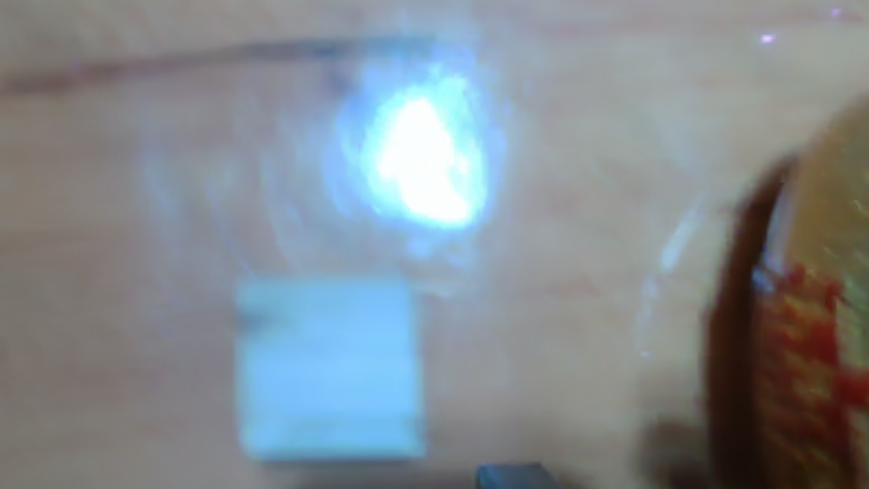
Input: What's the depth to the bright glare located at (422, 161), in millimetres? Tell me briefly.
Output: The distance between the lens and the bright glare located at (422, 161) is 328 mm.
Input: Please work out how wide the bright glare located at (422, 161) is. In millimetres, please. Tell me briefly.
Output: The bright glare located at (422, 161) measures 40 mm across.
